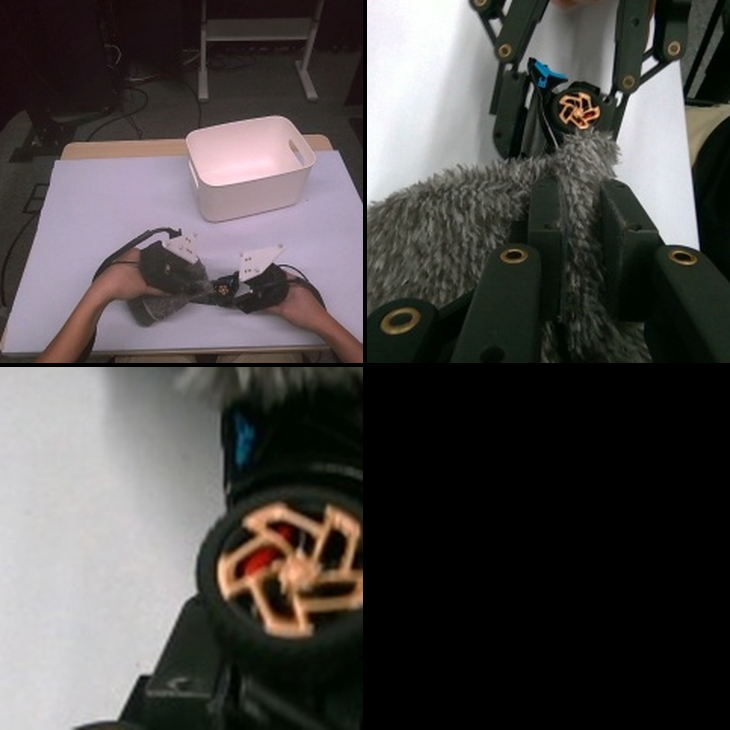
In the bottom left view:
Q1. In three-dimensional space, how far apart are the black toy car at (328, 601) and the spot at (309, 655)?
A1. The distance from the black toy car at (328, 601) to the spot at (309, 655) is 6 mm.

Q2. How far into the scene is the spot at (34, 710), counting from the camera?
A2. The camera is separated from the spot at (34, 710) by 138 mm.

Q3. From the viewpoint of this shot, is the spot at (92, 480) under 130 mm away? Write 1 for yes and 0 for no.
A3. 0

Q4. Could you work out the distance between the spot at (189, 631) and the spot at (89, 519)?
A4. The spot at (89, 519) lies at a distance from the spot at (189, 631) of about 89 mm.

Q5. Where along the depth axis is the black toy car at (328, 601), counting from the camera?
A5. The estimated depth of the black toy car at (328, 601) from the camera is 65 mm.

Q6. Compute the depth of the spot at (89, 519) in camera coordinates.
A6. The distance between the lens and the spot at (89, 519) is 165 mm.

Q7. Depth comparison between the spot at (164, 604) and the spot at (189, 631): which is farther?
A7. Between the spot at (164, 604) and the spot at (189, 631), the one lying at greater depth is the spot at (164, 604).

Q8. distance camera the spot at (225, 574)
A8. The range from the camera to the spot at (225, 574) is 69 mm.

